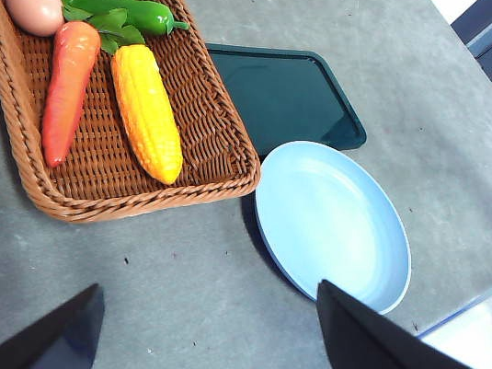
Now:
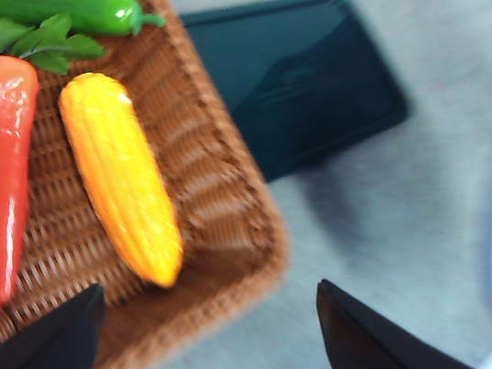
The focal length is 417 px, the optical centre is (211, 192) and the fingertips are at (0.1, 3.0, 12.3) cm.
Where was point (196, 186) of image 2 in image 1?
[198, 135]
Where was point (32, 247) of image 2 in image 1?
[76, 147]
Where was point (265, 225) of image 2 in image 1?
[246, 158]
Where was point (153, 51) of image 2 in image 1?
[179, 46]
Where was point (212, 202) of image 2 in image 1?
[209, 146]
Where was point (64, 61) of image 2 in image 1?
[116, 45]
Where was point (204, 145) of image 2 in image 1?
[207, 106]
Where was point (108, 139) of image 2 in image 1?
[143, 79]
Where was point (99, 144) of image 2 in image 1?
[137, 81]
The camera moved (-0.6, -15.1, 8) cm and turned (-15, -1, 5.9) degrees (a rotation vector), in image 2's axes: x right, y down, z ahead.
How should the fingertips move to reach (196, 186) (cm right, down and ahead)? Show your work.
Match in image 1: (198, 135)
Lens distortion: small
With the camera's turn undone = (198, 135) rotated by (15, 1, -5.9) degrees = (192, 19)
Parallax in y = 19 − 186 = -167 px
Pixels from centre = 19 − 192 = -173 px
Depth = (focal length × move down − pixels from centre × move ahead) ÷ parallax = (417 × (-15.1) − (-173) × 8) ÷ (-167) = (-6296.7 − (-1384)) ÷ (-167) = -4912.7 ÷ (-167) = 29.4 cm
Right of the camera = (x − centre x) × depth ÷ focal length = (196 − 211) × 29.4 ÷ 417 = -1.1 cm
Down from the camera = (y − centre y) × depth ÷ focal length = (186 − 192) × 29.4 ÷ 417 = -0.4 cm
Offset = (right, down, depth) − fingertips = (-1.1, -0.4, 29.4) − (0.1, 3.0, 12.3) = (-1.2, -3.4, 17.1) cm
Between the fingers? no
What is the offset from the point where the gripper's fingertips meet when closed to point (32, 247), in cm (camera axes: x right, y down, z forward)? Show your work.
Match in image 1: (76, 147)
Lens distortion: small
With the camera's turn undone = (76, 147) rotated by (15, 1, -5.9) degrees = (66, 47)
Parallax in y = 47 − 247 = -200 px
Pixels from centre = 47 − 192 = -145 px
Depth = (focal length × move down − pixels from centre × move ahead) ÷ parallax = (417 × (-15.1) − (-145) × 8) ÷ (-200) = (-6296.7 − (-1160)) ÷ (-200) = -5136.7 ÷ (-200) = 25.7 cm
Right of the camera = (x − centre x) × depth ÷ focal length = (32 − 211) × 25.7 ÷ 417 = -11.0 cm
Down from the camera = (y − centre y) × depth ÷ focal length = (247 − 192) × 25.7 ÷ 417 = 3.4 cm
Offset = (right, down, depth) − fingertips = (-11.0, 3.4, 25.7) − (0.1, 3.0, 12.3) = (-11.1, 0.4, 13.4) cm
Between the fingers? no
